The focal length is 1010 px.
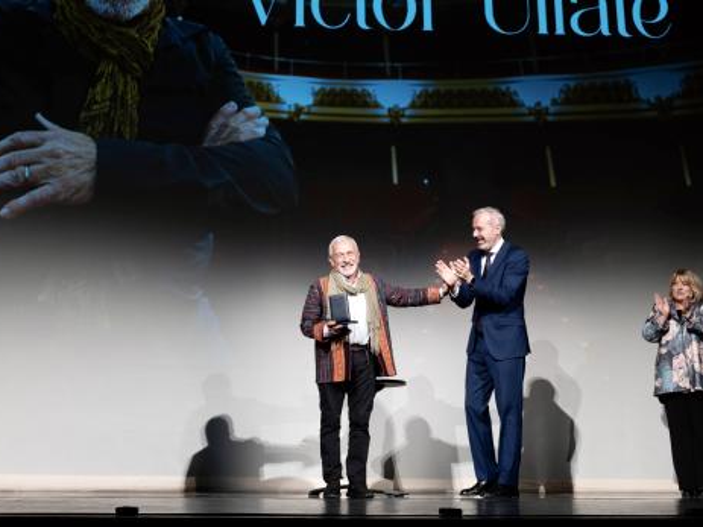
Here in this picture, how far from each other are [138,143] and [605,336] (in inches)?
118

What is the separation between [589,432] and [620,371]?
412mm

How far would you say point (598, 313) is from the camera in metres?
6.10

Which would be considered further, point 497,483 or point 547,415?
point 547,415

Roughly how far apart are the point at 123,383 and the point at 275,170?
1.52 metres

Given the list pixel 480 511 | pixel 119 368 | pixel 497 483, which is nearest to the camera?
pixel 480 511

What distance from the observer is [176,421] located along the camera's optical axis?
5757 mm

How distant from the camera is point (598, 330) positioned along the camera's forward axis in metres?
6.09

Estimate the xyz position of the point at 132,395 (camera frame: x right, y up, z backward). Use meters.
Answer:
(-1.25, -0.75, -5.75)

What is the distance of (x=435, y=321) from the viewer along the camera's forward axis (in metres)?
6.06

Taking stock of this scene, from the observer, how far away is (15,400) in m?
5.66

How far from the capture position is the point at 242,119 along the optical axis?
602 centimetres

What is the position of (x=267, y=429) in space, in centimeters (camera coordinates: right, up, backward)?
(-48, -96, -583)

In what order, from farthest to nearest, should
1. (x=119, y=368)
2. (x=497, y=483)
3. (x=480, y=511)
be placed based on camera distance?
(x=119, y=368) > (x=497, y=483) > (x=480, y=511)

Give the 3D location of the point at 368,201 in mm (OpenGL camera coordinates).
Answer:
(99, 371, -6010)

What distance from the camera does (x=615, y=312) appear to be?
241 inches

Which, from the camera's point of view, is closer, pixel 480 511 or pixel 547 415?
pixel 480 511

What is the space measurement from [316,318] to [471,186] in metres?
1.69

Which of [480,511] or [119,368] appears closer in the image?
[480,511]

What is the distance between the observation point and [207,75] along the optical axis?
603cm

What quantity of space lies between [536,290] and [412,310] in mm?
761

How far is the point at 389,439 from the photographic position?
233 inches

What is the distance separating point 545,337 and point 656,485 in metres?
1.06
